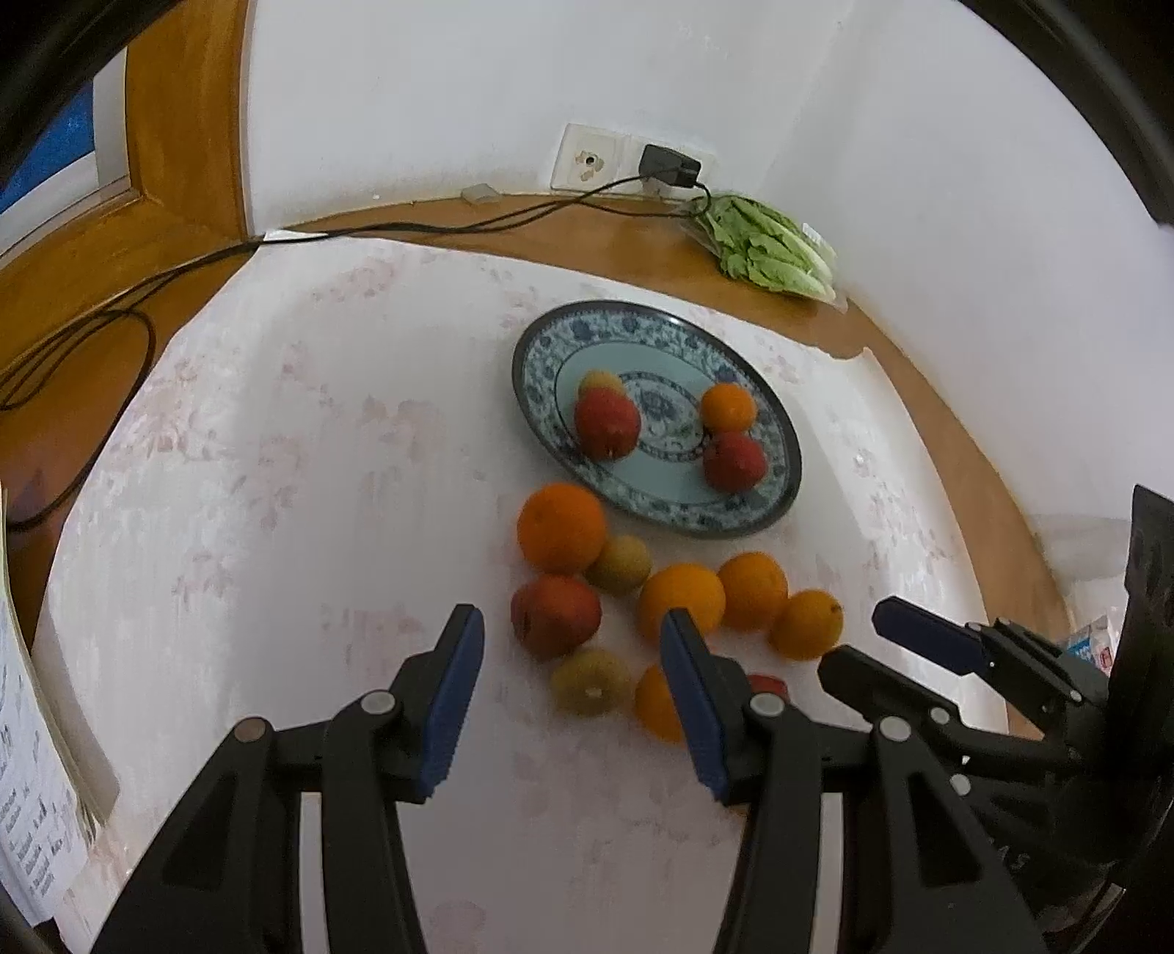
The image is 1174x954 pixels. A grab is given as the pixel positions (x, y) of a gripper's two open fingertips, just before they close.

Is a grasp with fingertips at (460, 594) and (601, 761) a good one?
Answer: No

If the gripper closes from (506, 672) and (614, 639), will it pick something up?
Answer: Yes

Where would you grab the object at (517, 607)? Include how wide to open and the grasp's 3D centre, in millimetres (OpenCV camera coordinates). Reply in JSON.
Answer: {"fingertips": [[500, 680], [620, 632]], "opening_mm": 50, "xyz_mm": [-2, 57, 159]}

